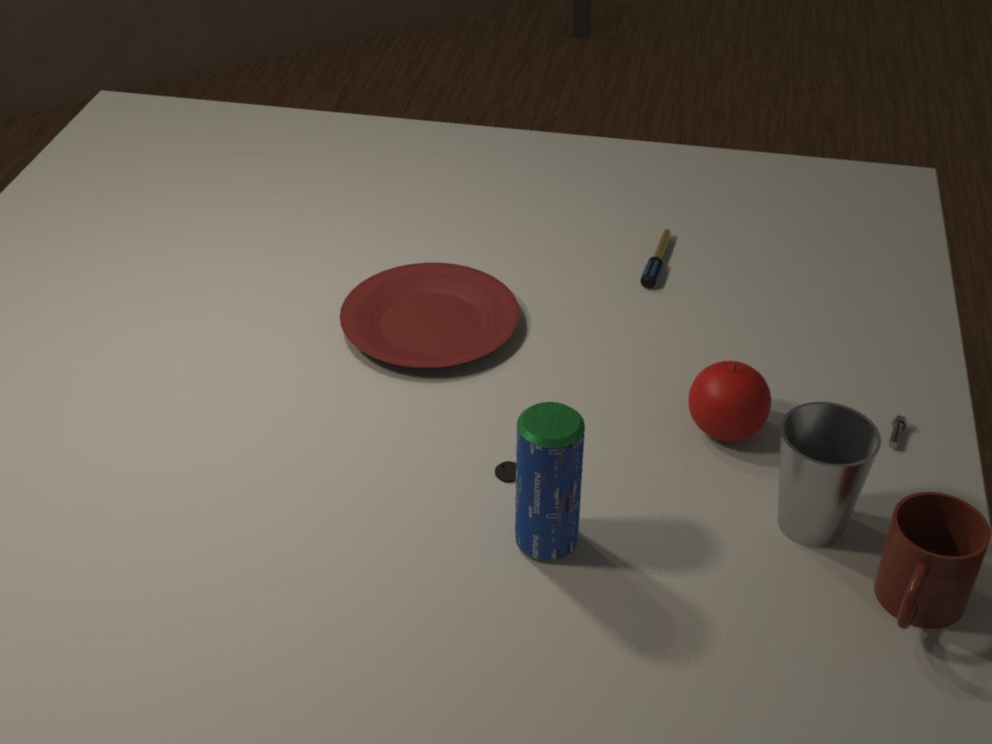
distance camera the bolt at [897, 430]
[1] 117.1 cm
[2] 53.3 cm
1
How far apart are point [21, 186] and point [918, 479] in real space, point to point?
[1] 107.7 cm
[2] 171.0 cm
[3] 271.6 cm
1
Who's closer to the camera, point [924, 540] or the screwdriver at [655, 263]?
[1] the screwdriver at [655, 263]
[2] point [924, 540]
2
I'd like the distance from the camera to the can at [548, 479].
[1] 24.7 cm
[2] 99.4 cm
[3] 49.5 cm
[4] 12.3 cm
2
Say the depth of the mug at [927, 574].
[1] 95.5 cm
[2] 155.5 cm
1
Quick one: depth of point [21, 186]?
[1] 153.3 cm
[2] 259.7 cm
1
